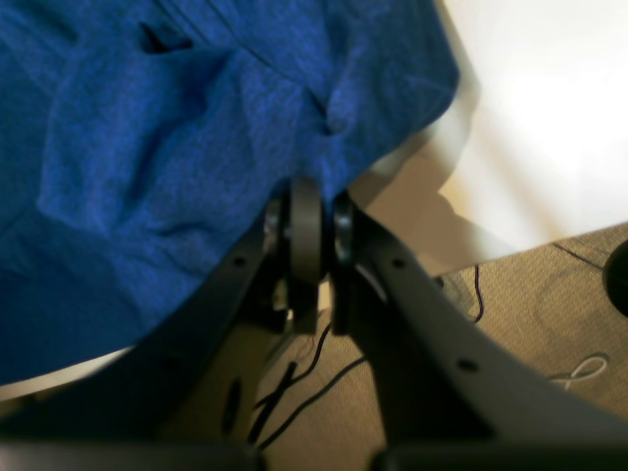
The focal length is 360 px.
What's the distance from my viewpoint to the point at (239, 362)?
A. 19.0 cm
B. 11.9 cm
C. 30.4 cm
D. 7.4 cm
D.

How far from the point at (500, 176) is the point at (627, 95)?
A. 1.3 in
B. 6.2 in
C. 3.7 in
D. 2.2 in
A.

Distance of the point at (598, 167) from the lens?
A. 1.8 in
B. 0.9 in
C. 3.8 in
C.

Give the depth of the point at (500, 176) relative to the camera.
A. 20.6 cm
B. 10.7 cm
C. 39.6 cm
B.

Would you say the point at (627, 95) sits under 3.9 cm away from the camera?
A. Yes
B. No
B.

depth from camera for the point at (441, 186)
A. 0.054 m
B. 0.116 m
B.

